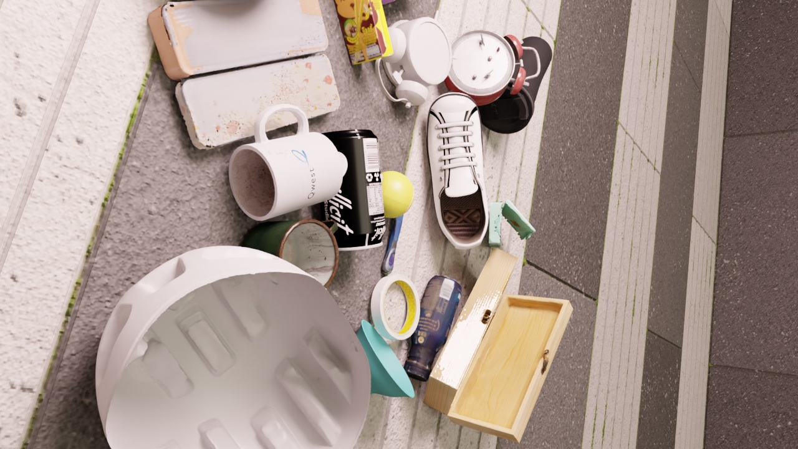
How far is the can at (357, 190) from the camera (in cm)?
72.6
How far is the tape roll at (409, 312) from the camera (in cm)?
83.0
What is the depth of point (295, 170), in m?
0.60
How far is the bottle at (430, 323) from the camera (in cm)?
87.2
